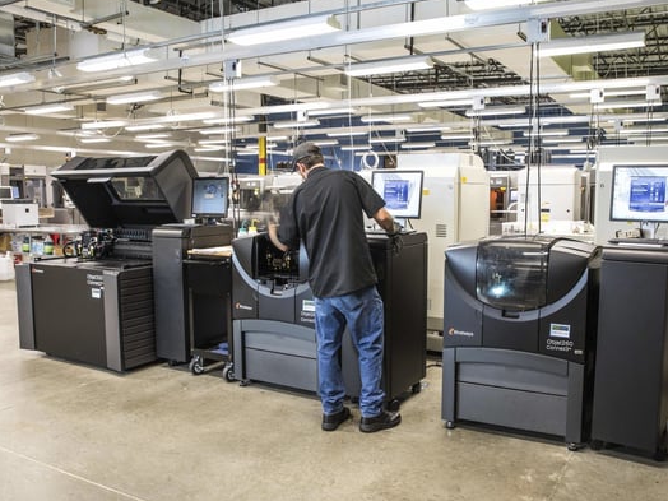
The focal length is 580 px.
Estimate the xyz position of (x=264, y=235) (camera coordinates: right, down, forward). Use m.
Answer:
(-0.46, -0.10, 3.82)

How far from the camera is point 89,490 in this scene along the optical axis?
2.63m

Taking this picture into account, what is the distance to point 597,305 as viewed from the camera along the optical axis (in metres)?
2.93

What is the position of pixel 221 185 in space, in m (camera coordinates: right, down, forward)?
(-0.84, -0.49, 4.33)

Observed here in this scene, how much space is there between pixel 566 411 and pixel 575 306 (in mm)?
549

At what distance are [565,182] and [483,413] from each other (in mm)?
3926

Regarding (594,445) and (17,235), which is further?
(17,235)

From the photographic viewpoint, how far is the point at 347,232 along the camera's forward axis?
10.1 ft

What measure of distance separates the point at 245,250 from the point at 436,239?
1658mm

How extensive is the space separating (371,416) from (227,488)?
925mm

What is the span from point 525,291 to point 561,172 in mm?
3866

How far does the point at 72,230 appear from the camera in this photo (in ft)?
27.2

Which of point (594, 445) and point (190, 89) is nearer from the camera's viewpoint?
point (594, 445)

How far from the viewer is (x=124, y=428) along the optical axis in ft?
10.9

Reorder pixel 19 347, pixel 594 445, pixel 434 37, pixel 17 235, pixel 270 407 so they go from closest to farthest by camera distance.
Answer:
pixel 594 445
pixel 270 407
pixel 19 347
pixel 434 37
pixel 17 235

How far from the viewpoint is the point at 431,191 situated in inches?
183

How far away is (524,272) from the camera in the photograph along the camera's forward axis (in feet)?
9.57

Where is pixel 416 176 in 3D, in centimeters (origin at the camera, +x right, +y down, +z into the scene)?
(64, -57, 442)

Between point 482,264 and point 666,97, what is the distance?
53.8 ft

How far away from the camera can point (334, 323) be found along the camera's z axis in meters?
3.21

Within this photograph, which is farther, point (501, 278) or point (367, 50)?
point (367, 50)

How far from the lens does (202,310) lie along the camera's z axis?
4551 millimetres

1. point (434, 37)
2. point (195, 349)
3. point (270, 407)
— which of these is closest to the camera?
point (270, 407)
